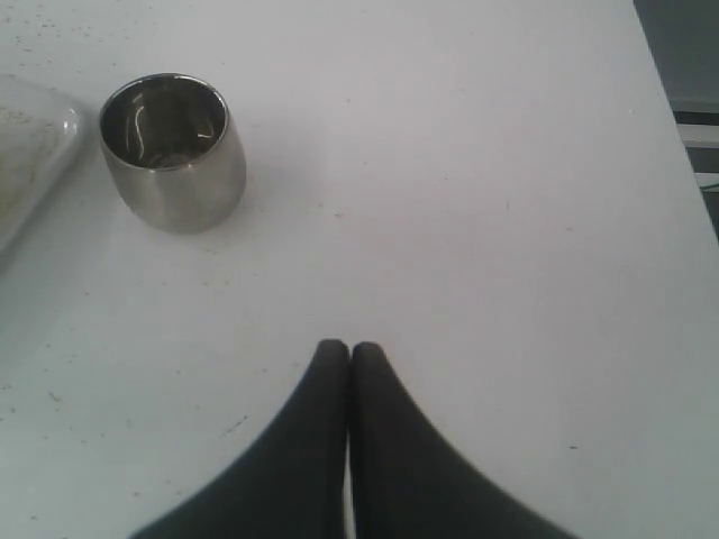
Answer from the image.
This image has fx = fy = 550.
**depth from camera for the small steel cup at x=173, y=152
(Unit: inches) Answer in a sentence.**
Relative to the camera, the small steel cup at x=173, y=152 sits at a depth of 15.6 inches.

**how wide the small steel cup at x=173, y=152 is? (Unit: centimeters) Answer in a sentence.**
Width-wise, the small steel cup at x=173, y=152 comes in at 7.6 centimeters.

